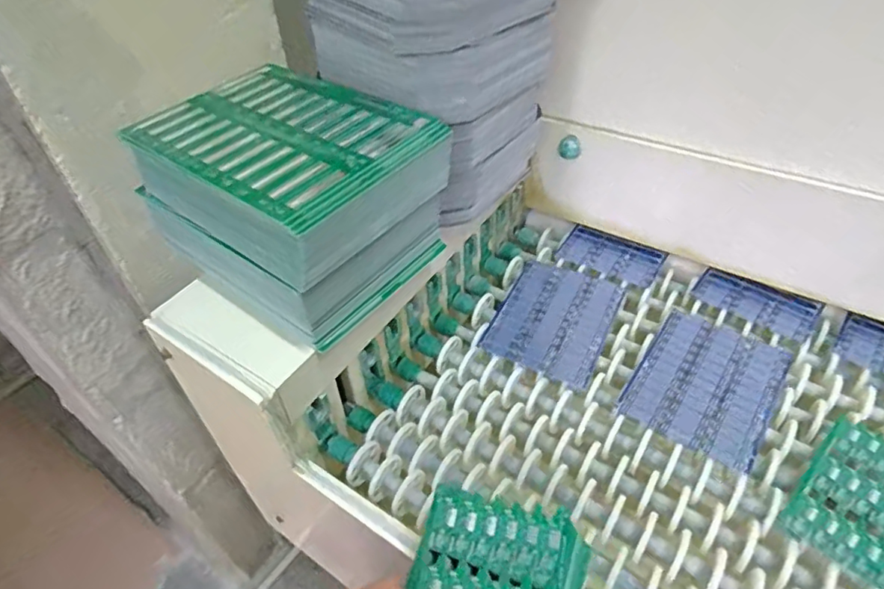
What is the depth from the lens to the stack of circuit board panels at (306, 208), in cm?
47.1
